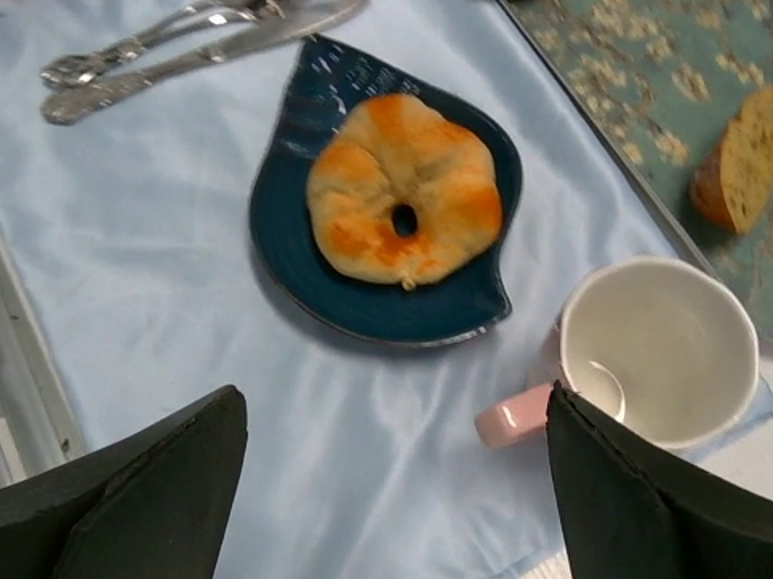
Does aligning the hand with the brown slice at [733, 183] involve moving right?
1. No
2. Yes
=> 2
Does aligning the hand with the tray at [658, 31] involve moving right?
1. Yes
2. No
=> 1
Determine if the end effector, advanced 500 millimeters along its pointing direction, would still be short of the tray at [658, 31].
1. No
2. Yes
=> 1
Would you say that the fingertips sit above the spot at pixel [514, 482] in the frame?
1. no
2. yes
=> 2
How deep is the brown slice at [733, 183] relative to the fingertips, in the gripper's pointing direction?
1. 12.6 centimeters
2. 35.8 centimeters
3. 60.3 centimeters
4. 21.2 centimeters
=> 4
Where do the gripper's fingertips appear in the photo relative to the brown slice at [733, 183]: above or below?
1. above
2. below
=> 2
